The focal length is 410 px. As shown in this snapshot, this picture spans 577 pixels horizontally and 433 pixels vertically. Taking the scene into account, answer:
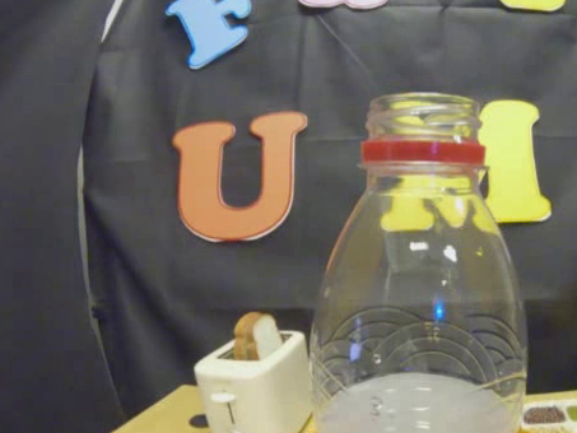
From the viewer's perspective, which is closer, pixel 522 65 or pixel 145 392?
pixel 522 65

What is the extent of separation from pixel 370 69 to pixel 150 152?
0.542 metres

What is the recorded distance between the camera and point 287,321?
2.653ft

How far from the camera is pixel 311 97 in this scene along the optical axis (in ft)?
2.790

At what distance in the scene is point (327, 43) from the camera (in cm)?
85.0

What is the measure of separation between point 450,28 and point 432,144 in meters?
0.876

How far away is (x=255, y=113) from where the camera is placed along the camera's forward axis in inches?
34.79

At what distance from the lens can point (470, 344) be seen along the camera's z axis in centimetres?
8.2

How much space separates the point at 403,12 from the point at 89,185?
86.8 cm

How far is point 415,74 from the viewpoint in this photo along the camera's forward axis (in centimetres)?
79.0

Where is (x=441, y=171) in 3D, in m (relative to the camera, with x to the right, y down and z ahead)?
(0.036, -0.013, 0.092)

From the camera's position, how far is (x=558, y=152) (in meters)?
0.679

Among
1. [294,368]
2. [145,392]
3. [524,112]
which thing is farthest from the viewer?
[145,392]

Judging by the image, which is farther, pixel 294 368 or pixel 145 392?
pixel 145 392

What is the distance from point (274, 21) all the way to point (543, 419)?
109.5 cm

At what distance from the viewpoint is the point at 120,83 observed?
3.209 ft

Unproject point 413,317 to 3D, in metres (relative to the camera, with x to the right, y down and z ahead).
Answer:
(0.027, 0.026, 0.085)

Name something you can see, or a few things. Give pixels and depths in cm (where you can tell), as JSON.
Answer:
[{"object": "white toaster", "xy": [251, 392], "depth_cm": 51.0}, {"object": "clear plastic bottle", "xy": [419, 361]}]
